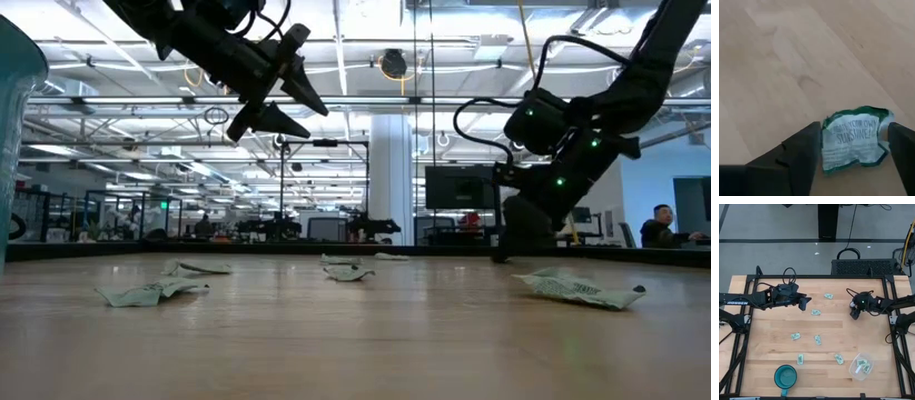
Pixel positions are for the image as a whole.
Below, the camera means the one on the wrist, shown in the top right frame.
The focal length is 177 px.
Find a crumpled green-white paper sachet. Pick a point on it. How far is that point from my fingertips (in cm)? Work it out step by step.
Where the fingertips would meet: at (852, 128), depth ≈ 10.9 cm
Crumpled green-white paper sachet: at (854, 138), depth ≈ 9.1 cm
Ahead = object depth - fingertip depth = 9.1 - 10.9 = -1.8 cm
Right of the fingertips ≈ -0.1 cm
Down from the fingertips ≈ 0.2 cm
Total distance = √(ahead² + right² + down²) = √((-1.8)² + (-0.1)² + 0.2²) = 1.8 cm
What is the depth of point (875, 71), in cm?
11.6
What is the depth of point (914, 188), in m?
0.077
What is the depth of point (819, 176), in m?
0.092
